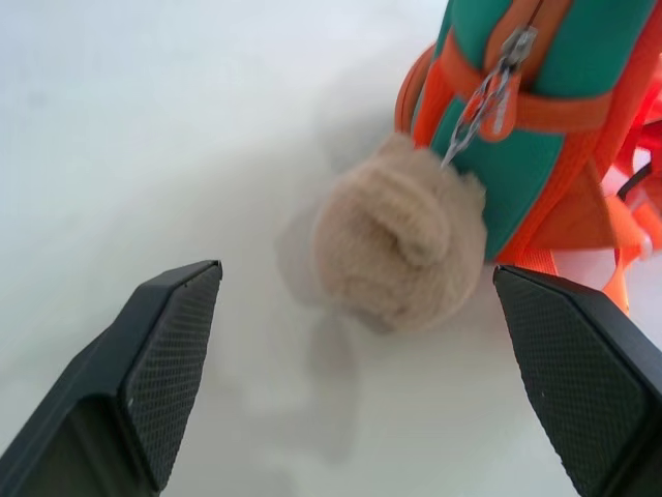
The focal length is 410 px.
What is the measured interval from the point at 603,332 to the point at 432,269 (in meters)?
0.079

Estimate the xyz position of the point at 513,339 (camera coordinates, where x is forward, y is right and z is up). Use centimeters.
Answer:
(9.5, 4.3, -2.1)

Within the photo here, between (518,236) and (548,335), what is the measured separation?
99mm

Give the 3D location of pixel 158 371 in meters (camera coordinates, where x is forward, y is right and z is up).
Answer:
(0.068, -0.029, -0.020)

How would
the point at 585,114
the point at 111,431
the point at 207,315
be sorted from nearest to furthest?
the point at 111,431
the point at 207,315
the point at 585,114

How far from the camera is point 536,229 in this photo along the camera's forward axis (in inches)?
6.68

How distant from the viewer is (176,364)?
7.4cm

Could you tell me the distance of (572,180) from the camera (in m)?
0.155

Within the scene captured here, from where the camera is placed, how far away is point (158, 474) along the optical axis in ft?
0.217

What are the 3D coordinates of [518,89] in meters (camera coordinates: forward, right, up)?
(0.138, 0.064, 0.055)

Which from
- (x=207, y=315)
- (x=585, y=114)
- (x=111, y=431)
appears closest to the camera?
(x=111, y=431)

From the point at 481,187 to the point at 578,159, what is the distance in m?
0.035

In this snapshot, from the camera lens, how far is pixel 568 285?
80 mm

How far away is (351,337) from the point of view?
7.24 inches

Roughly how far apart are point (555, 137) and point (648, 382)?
0.353 ft

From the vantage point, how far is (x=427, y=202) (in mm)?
140

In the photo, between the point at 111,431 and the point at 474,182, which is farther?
the point at 474,182

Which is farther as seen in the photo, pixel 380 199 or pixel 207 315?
pixel 380 199

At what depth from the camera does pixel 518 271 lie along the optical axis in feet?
0.310

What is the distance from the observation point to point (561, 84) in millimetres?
133

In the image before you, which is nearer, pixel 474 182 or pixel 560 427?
pixel 560 427

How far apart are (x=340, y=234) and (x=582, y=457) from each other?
0.320 feet

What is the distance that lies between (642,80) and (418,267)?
0.315 ft
